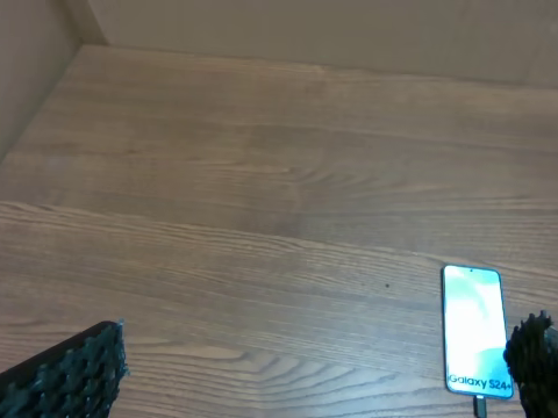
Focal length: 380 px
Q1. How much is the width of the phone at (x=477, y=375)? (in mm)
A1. Approximately 76 millimeters

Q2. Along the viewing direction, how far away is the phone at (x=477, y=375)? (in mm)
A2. Approximately 442 millimeters

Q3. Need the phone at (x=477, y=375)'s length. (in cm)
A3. Approximately 15.7 centimeters

